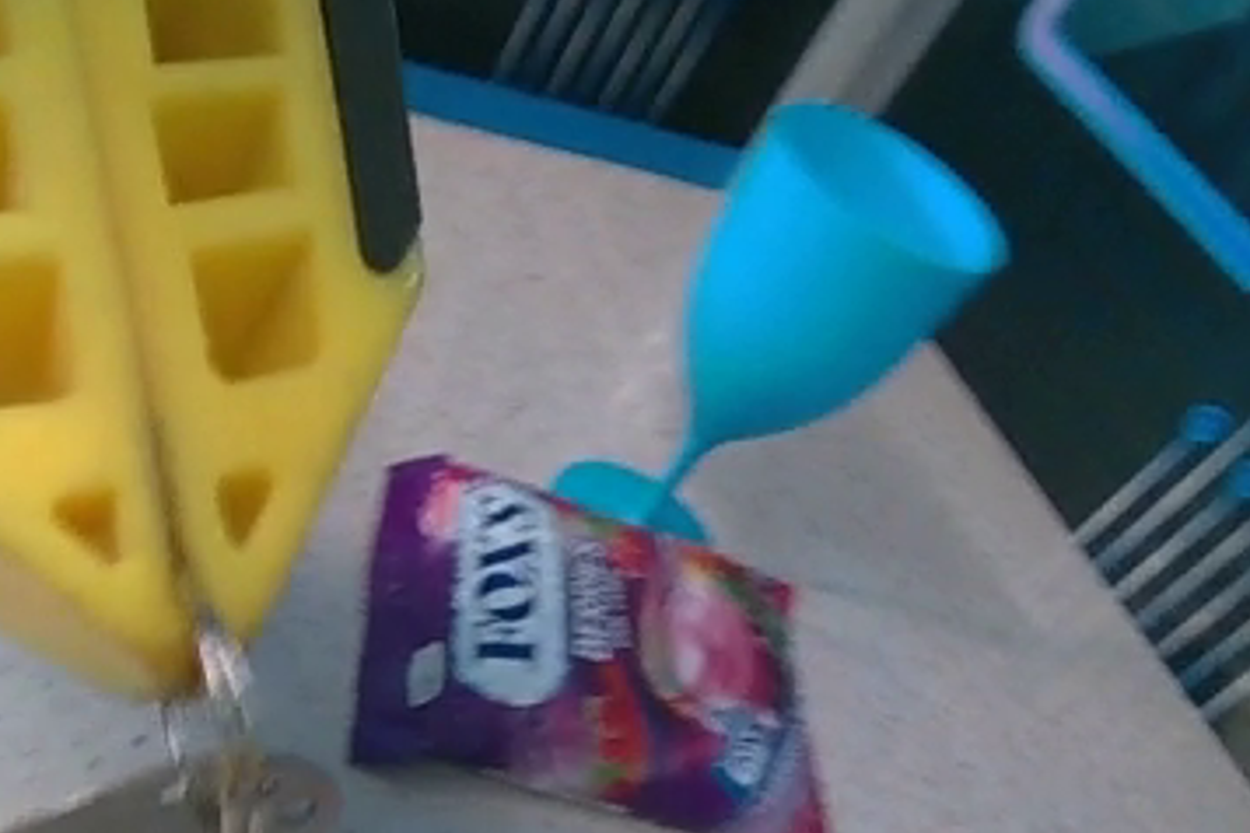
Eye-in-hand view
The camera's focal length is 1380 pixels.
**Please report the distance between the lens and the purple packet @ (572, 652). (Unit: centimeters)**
Approx. 43.2 cm.

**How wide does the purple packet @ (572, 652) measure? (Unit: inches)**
Approx. 5.9 in.

